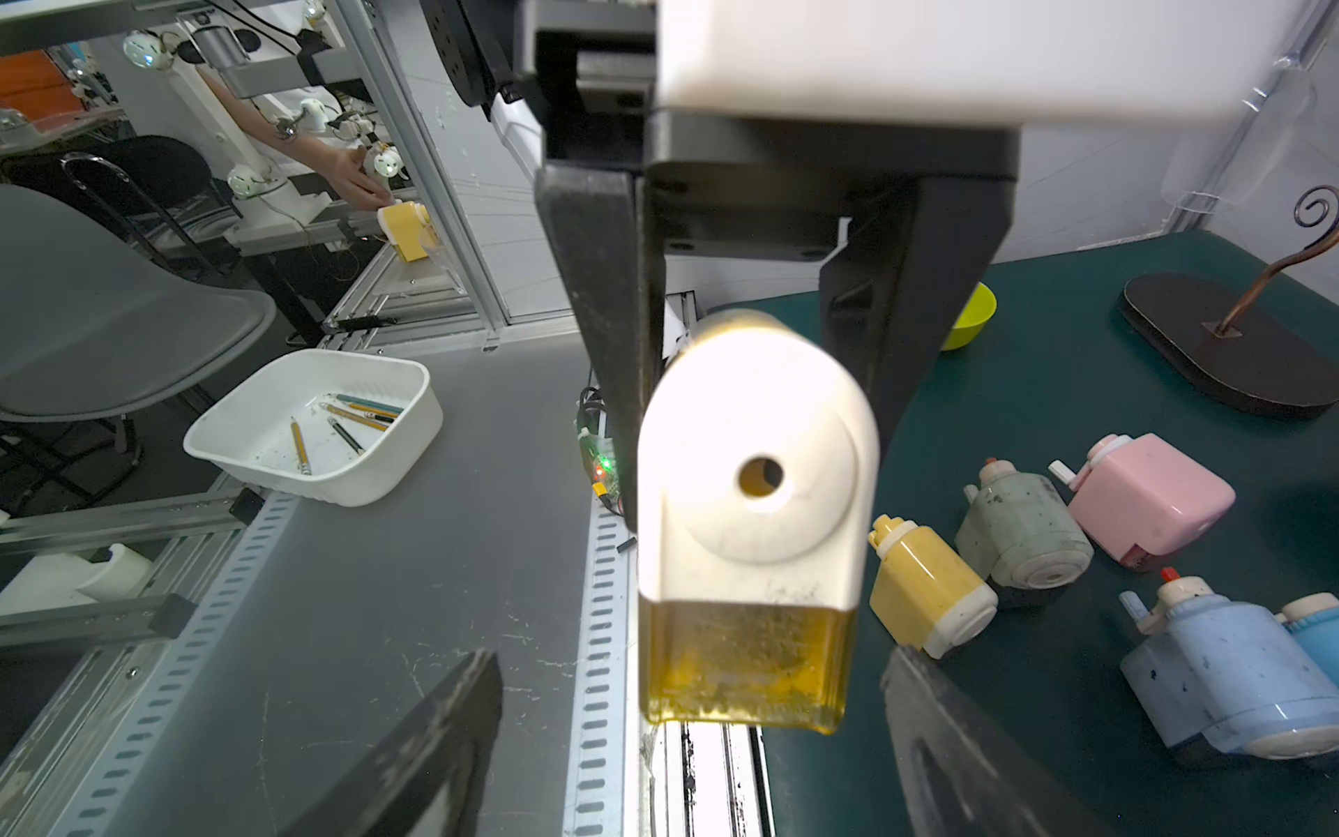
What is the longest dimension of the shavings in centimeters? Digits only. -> 4.5
